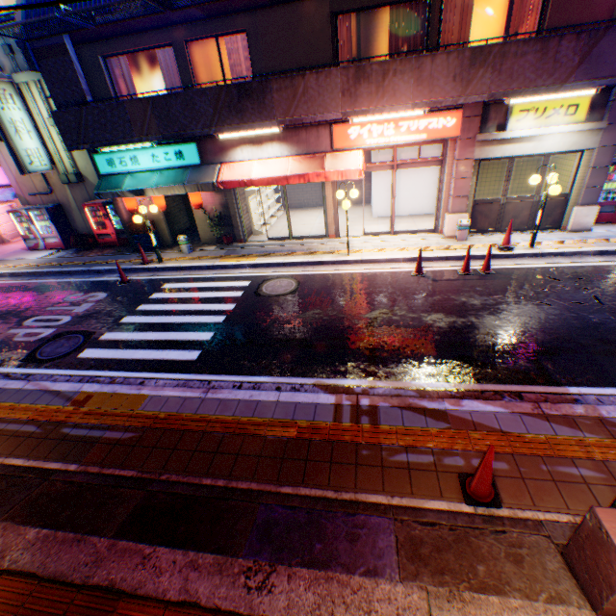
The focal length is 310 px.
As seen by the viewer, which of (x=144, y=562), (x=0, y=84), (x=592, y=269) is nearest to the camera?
(x=144, y=562)

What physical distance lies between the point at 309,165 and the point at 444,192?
16.1ft

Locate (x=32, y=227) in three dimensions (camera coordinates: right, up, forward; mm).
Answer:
(-13688, 3989, 15289)

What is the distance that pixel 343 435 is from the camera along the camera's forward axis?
464 cm

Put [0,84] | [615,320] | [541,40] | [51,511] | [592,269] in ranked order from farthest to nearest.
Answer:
[0,84] → [592,269] → [541,40] → [615,320] → [51,511]

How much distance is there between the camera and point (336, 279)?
985 cm

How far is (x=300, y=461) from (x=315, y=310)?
14.8ft

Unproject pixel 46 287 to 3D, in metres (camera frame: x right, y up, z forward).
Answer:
(-10.11, 0.80, 11.91)

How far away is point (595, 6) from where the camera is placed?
8188mm

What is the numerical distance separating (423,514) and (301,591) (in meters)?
1.58

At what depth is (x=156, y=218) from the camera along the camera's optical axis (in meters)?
13.8

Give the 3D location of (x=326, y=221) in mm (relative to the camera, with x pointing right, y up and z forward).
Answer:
(759, 3483, 12453)

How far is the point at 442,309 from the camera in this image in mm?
7727

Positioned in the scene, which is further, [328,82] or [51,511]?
[328,82]

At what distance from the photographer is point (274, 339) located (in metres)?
7.36

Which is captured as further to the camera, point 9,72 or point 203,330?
point 9,72

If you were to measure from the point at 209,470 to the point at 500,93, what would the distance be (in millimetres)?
11250

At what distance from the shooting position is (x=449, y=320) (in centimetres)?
730

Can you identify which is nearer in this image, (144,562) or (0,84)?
(144,562)

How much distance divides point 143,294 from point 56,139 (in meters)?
9.73

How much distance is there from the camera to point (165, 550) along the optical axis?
11.0 ft

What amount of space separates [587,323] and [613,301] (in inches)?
55.1

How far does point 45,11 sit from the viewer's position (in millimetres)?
9344
